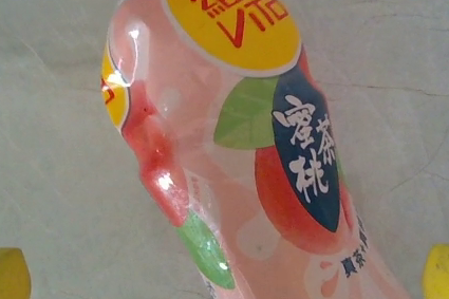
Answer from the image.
Depth-wise, along the approach, the label @ 236,21 lies in front of the fingers by 1.9 inches.
The bottle @ 214,99 lies ahead of the gripper tips, along the gripper axis, by 1.4 inches.
Centering the tool tip on the bottle @ 214,99 calls for a sideways translation of 0.1 inches left.
The up/down offset of the label @ 236,21 from the tool axis, in the gripper's frame, is 1.7 inches up.
